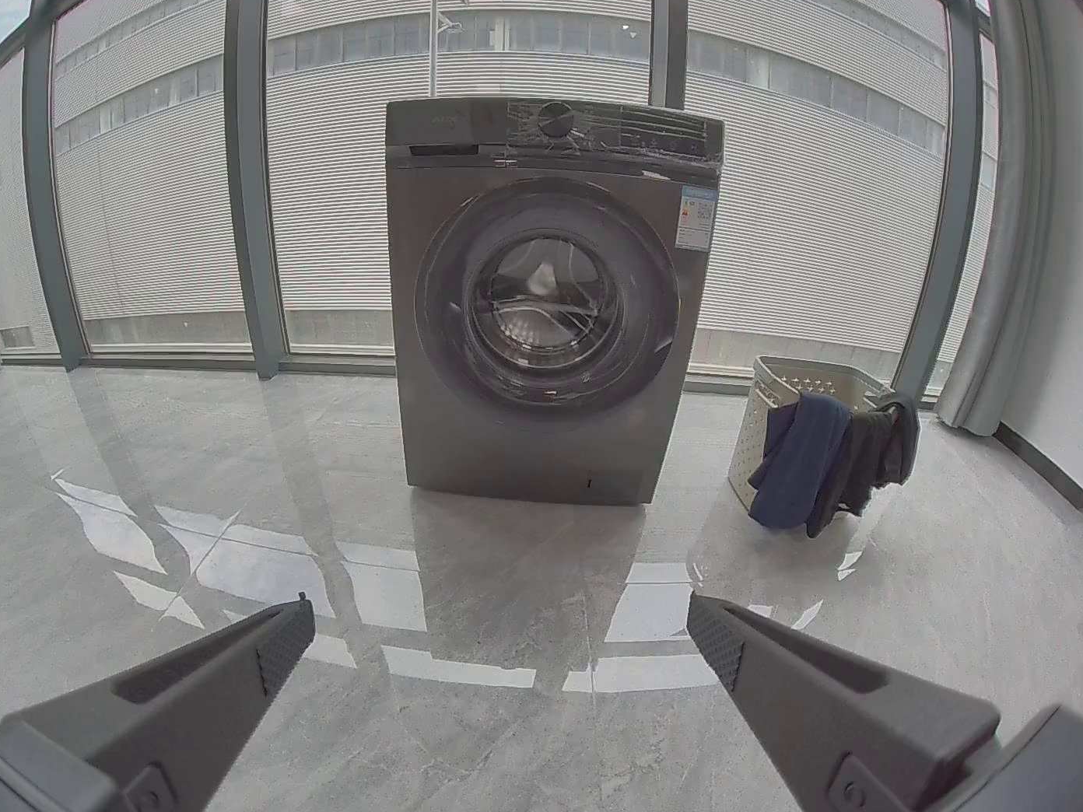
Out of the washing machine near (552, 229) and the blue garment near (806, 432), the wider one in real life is the washing machine.
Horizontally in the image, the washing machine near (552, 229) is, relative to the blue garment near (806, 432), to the left.
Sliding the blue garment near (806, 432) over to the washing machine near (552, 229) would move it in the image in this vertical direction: up.
